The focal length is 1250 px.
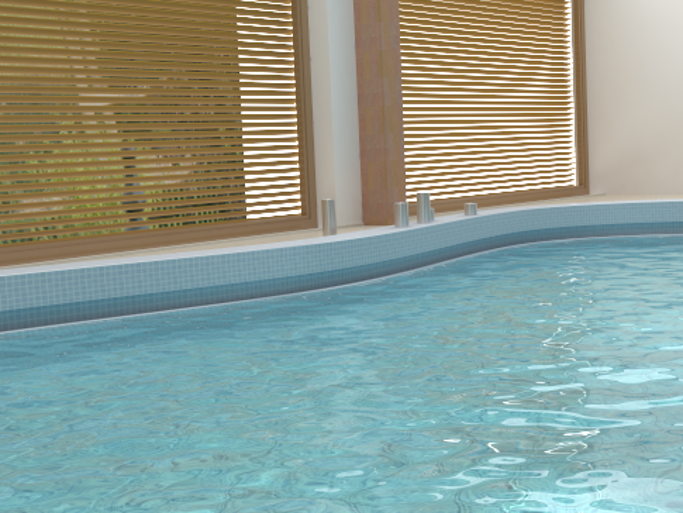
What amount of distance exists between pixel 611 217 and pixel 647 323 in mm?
5711

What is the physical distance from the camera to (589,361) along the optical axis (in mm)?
5557

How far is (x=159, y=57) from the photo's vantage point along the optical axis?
1027 centimetres

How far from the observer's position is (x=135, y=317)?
25.7 ft

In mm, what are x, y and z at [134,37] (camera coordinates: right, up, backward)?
(-1622, 1730, -10052)

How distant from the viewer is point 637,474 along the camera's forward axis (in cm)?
368

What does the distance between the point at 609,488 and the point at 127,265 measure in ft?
15.8

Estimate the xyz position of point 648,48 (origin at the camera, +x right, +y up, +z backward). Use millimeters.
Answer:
(3729, 2529, -14904)

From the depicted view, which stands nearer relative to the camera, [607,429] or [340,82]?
[607,429]

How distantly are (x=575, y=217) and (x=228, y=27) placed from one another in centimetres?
380

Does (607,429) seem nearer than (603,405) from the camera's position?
Yes

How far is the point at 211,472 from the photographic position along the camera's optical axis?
4.00 m

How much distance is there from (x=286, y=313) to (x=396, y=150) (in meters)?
4.11

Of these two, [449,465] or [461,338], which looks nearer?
[449,465]

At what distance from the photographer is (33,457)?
4.35 meters

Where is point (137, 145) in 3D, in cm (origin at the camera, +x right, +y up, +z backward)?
(-161, 88, -1013)

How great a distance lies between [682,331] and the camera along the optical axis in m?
6.24

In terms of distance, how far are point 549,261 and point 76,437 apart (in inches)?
241

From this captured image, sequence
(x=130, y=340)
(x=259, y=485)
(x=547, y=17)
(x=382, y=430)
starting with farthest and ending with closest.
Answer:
1. (x=547, y=17)
2. (x=130, y=340)
3. (x=382, y=430)
4. (x=259, y=485)

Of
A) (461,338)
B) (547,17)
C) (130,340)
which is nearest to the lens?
(461,338)

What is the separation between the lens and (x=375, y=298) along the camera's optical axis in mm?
8234

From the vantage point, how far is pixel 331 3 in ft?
36.7

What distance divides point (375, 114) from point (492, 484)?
7974 millimetres
